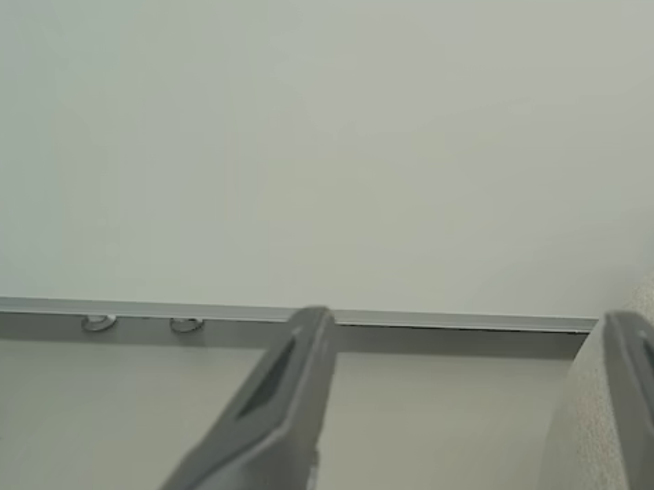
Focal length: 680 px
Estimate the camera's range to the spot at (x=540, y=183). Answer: 61.7 cm.
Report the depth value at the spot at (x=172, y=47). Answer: 60.5 cm.
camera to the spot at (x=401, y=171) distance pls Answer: 63.4 cm.
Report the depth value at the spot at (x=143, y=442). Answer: 70.2 cm.
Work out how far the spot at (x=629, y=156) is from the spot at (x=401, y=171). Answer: 21.3 cm.
